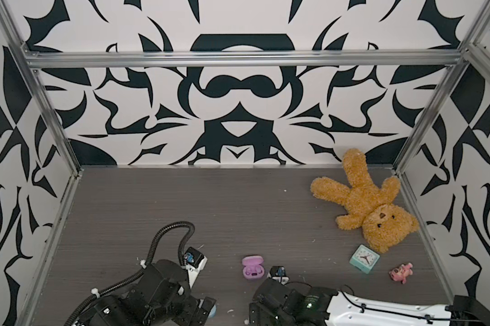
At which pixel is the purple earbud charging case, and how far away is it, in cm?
(252, 264), 98.4 cm
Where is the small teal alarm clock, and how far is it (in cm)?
(364, 258), 98.6 cm
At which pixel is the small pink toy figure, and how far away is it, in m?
(400, 273), 0.948 m
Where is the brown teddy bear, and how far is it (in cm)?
(386, 224), 98.3 cm
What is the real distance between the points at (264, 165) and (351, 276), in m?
0.517
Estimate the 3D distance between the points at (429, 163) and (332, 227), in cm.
39.4
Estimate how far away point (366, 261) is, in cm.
98.2
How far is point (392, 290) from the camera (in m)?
0.962
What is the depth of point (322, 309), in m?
0.589
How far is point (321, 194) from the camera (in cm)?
110.5
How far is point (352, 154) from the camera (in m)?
1.072
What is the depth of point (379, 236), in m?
0.992
